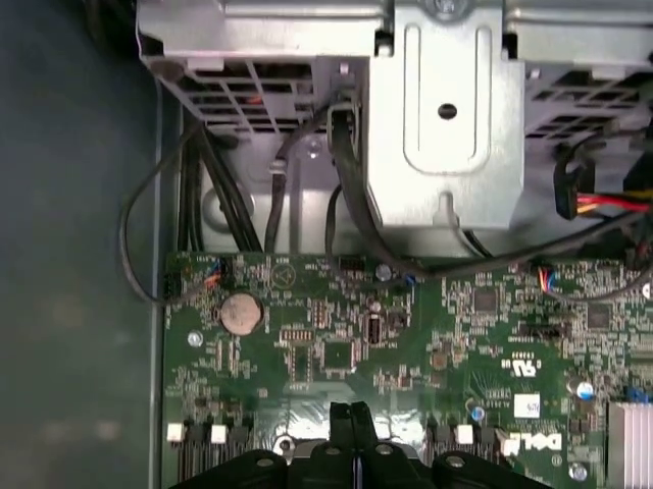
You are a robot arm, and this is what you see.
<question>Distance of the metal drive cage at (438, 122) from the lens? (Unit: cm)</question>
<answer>In this image, the depth of the metal drive cage at (438, 122) is roughly 12.3 centimeters.</answer>
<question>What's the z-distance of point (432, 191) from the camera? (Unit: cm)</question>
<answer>Point (432, 191) has a depth from the camera of 12.3 centimeters.</answer>
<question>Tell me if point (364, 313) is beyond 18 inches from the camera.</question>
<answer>No</answer>
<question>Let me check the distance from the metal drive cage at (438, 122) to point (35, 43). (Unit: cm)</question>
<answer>As the crow flies, the metal drive cage at (438, 122) to point (35, 43) is 12.0 centimeters.</answer>
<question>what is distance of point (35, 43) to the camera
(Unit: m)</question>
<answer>From the viewpoint of this photo, point (35, 43) is 0.115 meters away.</answer>
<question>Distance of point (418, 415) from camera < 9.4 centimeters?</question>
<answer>No</answer>
